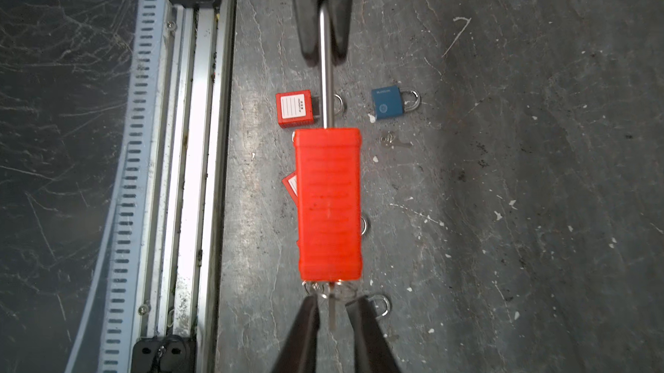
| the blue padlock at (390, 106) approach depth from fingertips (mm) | 261 |
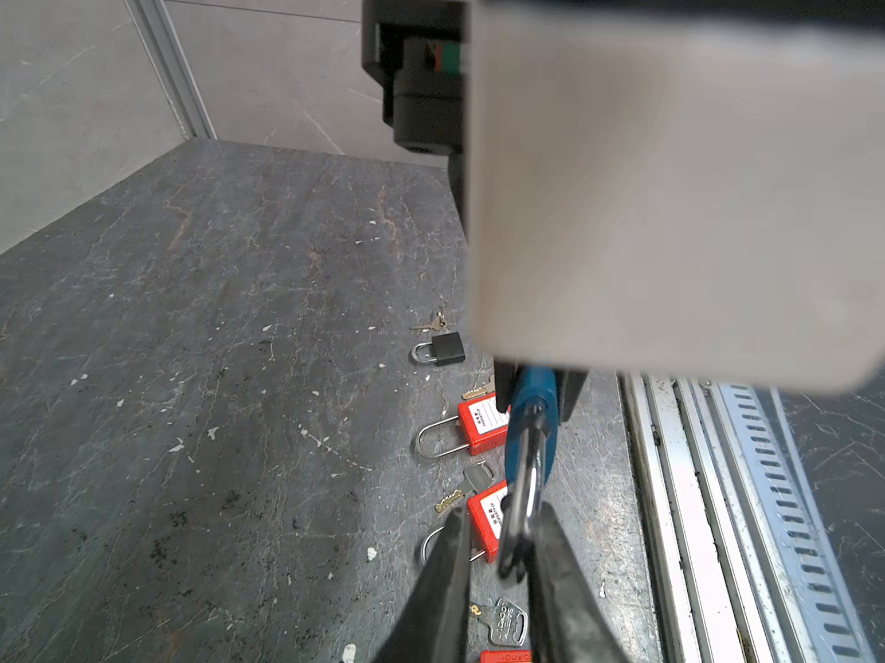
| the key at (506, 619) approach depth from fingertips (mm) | 78 |
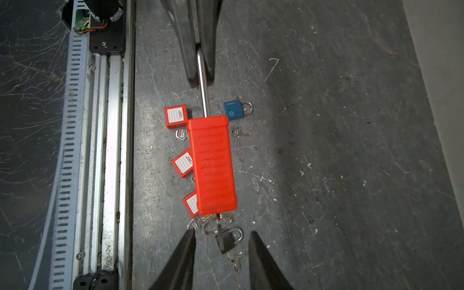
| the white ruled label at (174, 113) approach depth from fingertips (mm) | 264 |
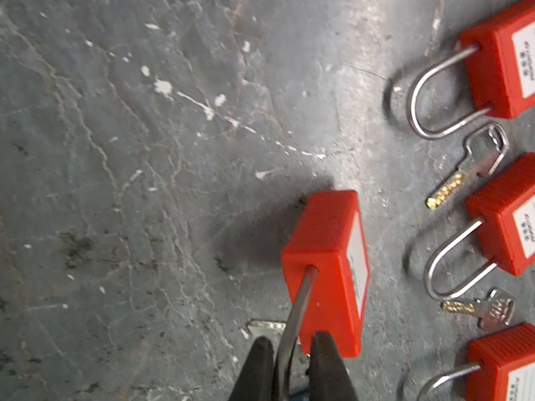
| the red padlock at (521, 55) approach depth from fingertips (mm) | 91 |
